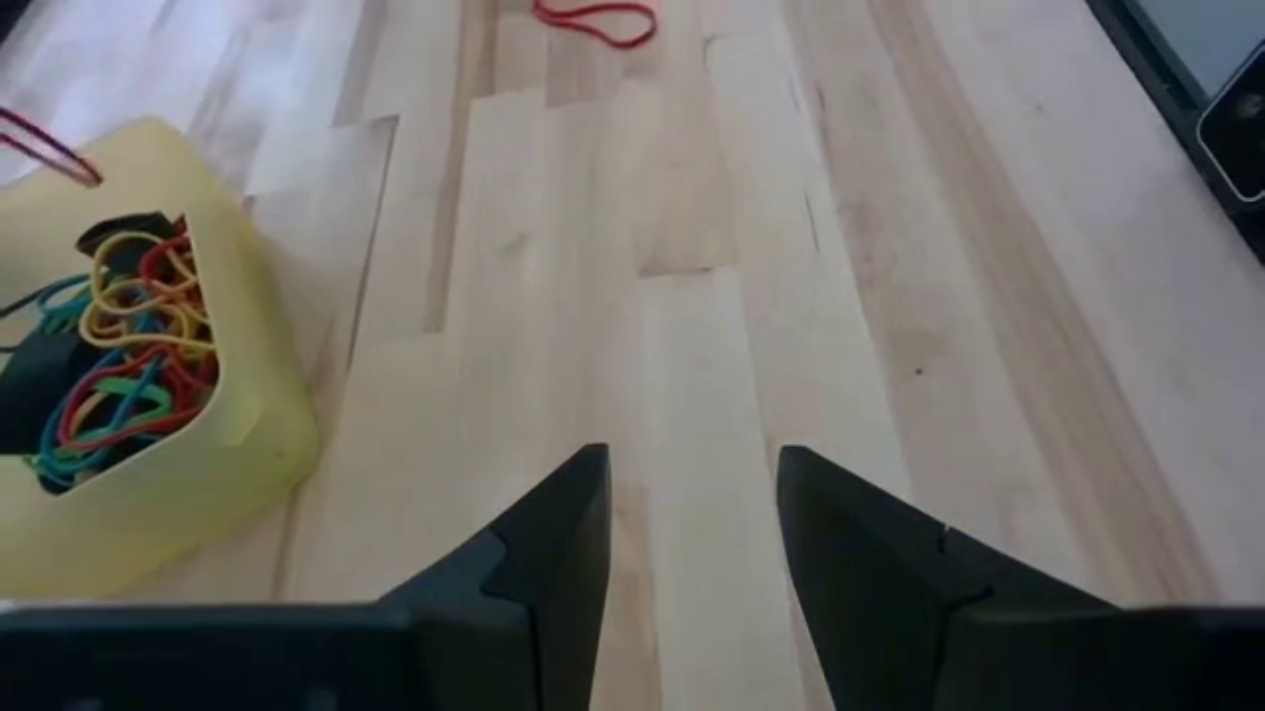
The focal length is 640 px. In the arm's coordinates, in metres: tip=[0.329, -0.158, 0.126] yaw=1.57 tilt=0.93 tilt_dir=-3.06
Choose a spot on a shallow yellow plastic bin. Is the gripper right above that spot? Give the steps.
Shallow yellow plastic bin: pixel (89, 536)
Going straight down, the gripper lands at: (710, 618)
Offset right in the image ≈ -0.207 m
Offset up in the image ≈ 0.024 m
Image right, in the arm's axes = (cos(yaw), sin(yaw)) = (cos(1.57), sin(1.57)) = (0.001, 1.000)
Image up, in the arm's axes = (-sin(yaw), cos(yaw)) = (-1.000, 0.001)
Move = offset right · image right + offset up · image up = -0.207 · (0.001, 1.000) + 0.024 · (-1.000, 0.001) = (-0.024, -0.207) m
New position = tip + move = (0.329, -0.158) + (-0.024, -0.207) = (0.305, -0.365) m
Length of the move = √((-0.024)² + (-0.207)²) = 0.208 m
Lined up (within 0.02 m)? 0.208 ≥ 0.02, so no
